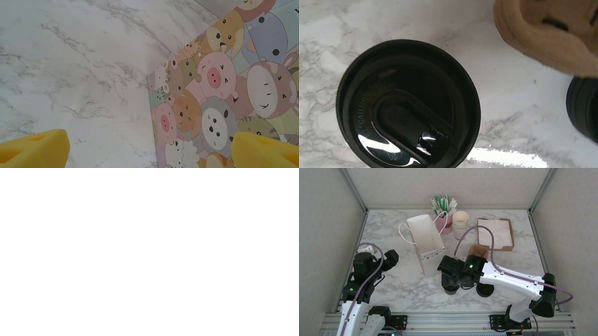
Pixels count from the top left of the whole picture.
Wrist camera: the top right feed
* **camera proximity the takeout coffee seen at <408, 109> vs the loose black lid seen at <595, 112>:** takeout coffee
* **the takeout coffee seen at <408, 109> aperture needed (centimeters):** 8.5
